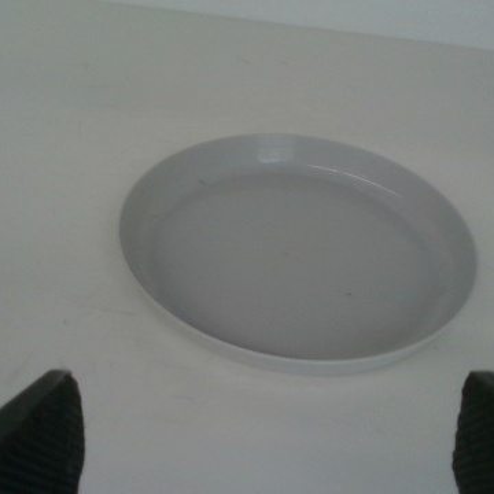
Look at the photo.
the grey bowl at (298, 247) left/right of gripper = right
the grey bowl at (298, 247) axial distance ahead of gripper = 0.212 meters
